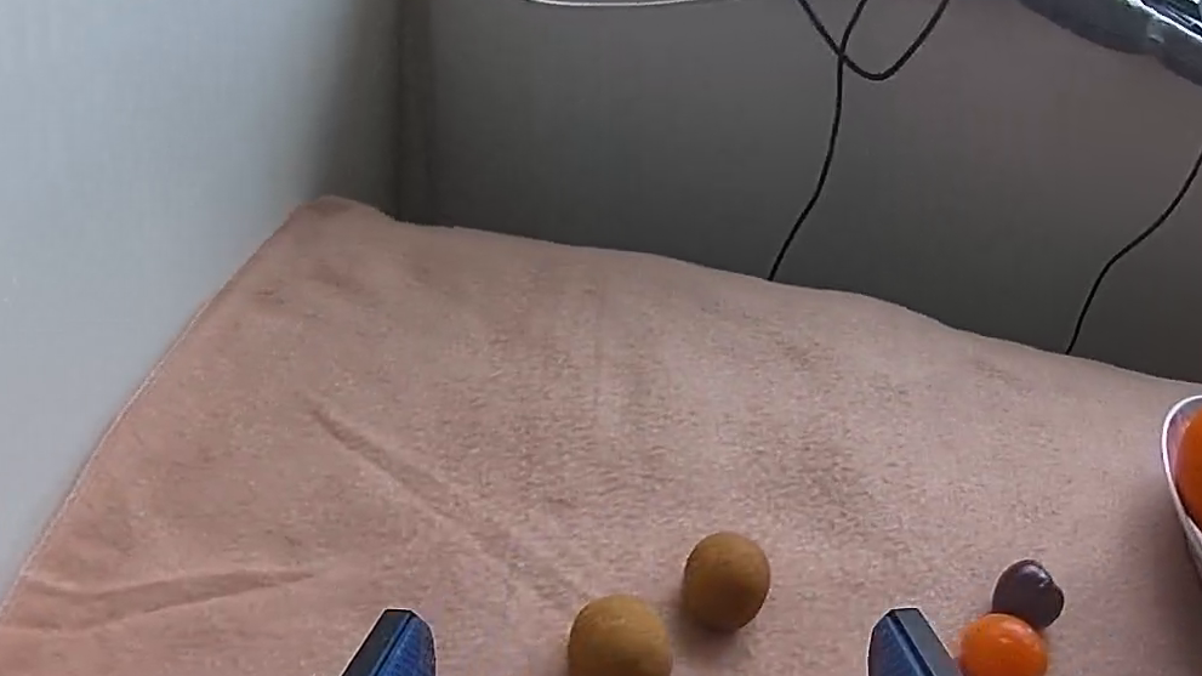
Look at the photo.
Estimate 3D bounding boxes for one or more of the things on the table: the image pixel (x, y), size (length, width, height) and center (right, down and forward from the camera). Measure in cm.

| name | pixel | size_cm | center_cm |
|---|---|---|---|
| brown round fruit | [727, 575] | [2.3, 2.0, 1.7] | [3.4, 6.9, 19.7] |

